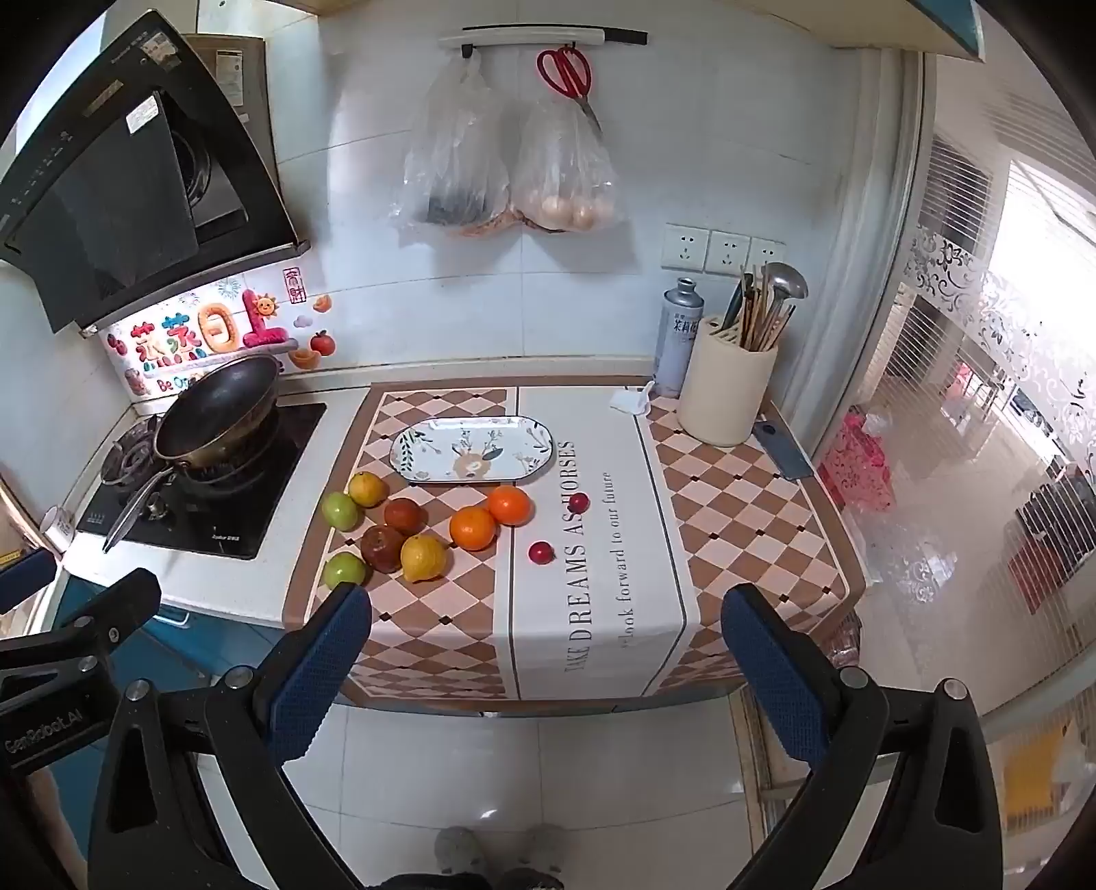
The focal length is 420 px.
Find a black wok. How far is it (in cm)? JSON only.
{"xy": [214, 415], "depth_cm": 69.1}
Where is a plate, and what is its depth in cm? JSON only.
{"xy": [439, 449], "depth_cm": 71.9}
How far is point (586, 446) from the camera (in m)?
0.734
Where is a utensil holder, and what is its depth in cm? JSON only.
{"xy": [725, 378], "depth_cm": 64.3}
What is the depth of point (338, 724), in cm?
100.5
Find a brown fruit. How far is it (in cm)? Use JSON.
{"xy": [382, 545], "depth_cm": 52.5}
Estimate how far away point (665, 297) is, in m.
0.725
